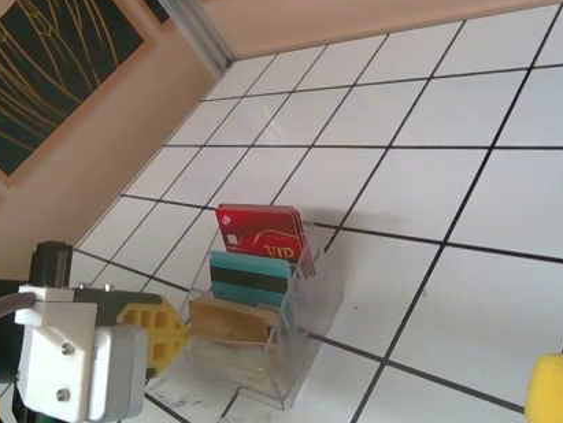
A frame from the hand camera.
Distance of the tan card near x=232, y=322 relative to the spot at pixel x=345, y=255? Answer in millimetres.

112 mm

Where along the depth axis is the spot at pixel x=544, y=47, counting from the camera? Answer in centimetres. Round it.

50 cm

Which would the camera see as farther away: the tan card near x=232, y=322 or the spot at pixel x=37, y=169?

The spot at pixel x=37, y=169

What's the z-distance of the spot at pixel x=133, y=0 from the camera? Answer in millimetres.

832 mm

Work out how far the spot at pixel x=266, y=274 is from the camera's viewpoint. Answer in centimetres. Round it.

40 cm

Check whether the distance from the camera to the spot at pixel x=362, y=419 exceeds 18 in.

No

